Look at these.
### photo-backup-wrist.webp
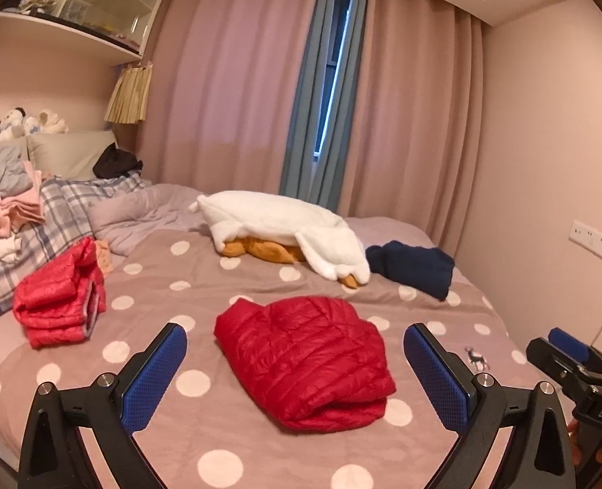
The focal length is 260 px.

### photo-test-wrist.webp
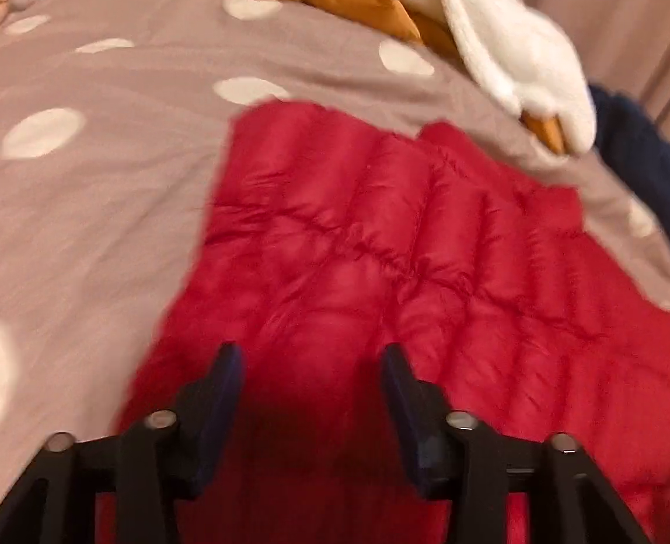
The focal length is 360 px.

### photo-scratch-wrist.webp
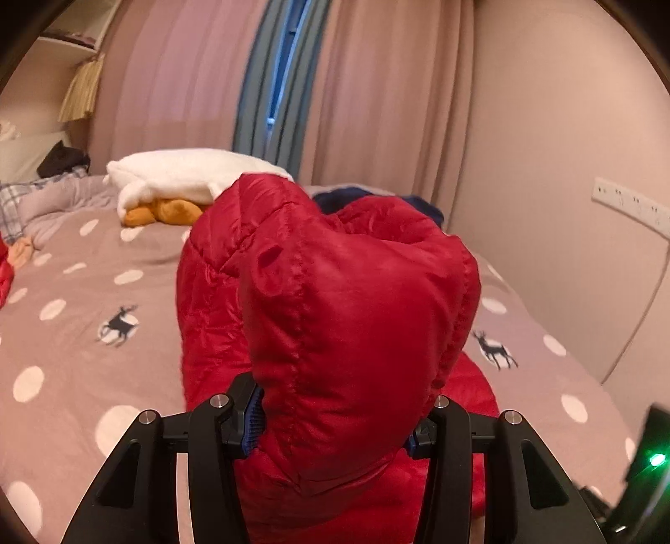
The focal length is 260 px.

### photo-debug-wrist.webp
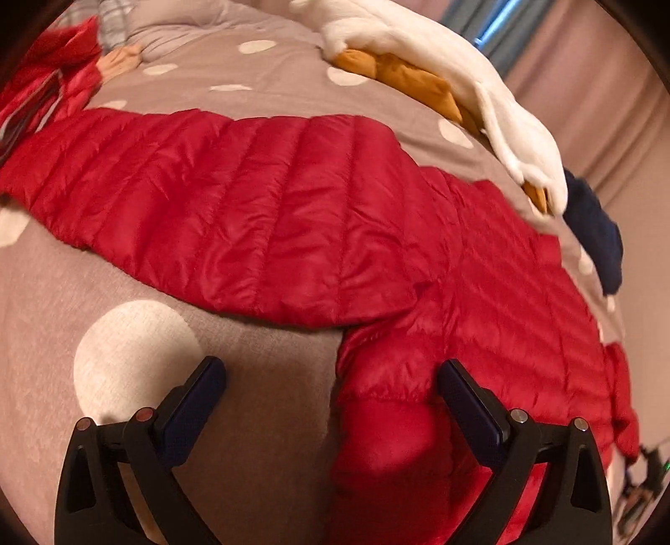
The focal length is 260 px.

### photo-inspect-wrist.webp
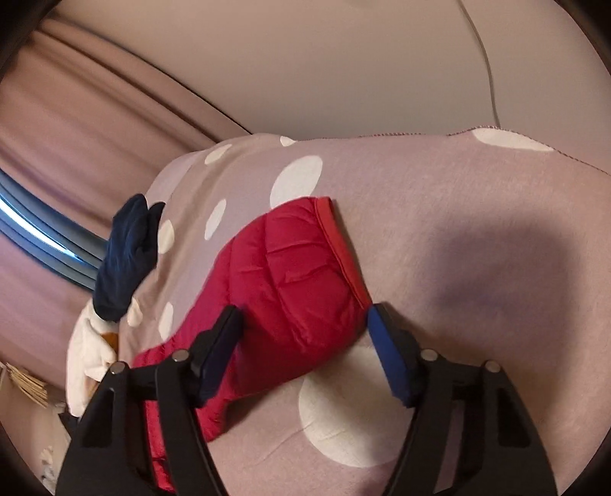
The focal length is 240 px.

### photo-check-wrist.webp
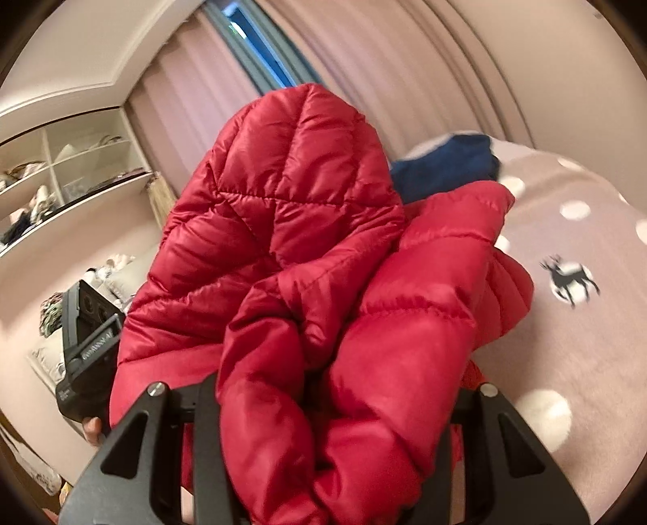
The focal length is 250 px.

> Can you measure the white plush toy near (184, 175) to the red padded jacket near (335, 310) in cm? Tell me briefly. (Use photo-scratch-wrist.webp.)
Around 63.8 centimeters.
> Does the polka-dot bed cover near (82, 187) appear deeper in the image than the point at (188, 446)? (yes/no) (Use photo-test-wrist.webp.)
yes
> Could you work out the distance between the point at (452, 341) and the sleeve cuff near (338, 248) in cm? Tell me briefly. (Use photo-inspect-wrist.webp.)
Approximately 8.1 centimeters.
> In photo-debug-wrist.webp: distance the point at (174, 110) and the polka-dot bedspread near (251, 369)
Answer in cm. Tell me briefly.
Somewhere around 28.3 centimeters.
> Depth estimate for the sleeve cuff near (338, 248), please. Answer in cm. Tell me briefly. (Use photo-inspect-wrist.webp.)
Approximately 13.6 centimeters.
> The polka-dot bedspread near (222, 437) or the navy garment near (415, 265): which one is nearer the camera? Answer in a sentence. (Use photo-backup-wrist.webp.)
That would be the polka-dot bedspread.
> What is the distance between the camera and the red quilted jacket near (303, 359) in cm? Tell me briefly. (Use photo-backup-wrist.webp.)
39.3 centimeters, roughly.
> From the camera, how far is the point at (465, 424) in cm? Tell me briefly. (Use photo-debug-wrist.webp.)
8.1 centimeters, roughly.
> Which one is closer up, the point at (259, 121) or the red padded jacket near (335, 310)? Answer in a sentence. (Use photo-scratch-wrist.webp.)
The nearer one is the red padded jacket near (335, 310).
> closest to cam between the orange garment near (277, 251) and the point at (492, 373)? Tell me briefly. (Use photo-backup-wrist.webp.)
Looks like the point at (492, 373).
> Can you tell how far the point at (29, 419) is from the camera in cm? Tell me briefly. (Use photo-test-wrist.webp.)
Estimated at 9.7 centimeters.
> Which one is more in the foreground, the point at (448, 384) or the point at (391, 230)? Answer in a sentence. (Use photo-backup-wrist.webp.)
Pretty sure it's the point at (448, 384).
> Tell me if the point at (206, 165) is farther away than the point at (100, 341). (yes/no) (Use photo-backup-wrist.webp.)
yes
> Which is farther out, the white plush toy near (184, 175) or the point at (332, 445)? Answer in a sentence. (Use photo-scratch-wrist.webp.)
The white plush toy near (184, 175) is further.
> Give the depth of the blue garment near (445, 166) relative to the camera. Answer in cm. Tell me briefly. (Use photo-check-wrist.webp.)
Roughly 47.8 centimeters from the viewpoint.
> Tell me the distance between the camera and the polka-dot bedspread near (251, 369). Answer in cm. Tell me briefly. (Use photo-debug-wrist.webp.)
Approximately 10.6 centimeters.
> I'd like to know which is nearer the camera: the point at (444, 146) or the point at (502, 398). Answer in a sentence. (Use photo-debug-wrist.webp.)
It looks like the point at (502, 398) is nearer.
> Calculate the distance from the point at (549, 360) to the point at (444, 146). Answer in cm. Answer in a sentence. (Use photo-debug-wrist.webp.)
I get 30.8 centimeters.
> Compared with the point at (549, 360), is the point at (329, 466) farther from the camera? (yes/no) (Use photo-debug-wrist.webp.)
no
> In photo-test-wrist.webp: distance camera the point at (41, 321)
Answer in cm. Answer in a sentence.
It's roughly 12.3 centimeters from the lens.
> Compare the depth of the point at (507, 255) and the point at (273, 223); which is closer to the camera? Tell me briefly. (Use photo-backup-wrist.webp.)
Closer: the point at (273, 223)
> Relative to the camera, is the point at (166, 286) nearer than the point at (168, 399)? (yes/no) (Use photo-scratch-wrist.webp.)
no
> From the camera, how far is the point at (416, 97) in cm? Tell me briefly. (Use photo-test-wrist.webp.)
Depth: 33.4 centimeters.
